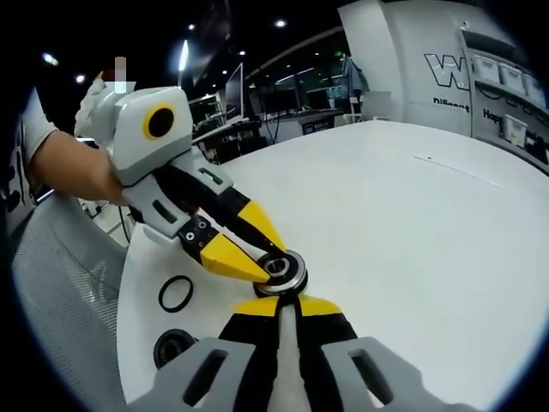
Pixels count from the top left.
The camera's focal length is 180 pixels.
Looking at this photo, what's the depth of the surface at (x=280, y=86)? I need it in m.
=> approximately 3.66 meters
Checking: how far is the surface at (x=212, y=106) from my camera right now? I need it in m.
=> approximately 3.71 meters
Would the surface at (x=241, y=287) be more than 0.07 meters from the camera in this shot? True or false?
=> true
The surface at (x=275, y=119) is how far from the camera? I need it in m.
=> approximately 2.22 meters
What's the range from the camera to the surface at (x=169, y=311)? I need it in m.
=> approximately 0.13 meters
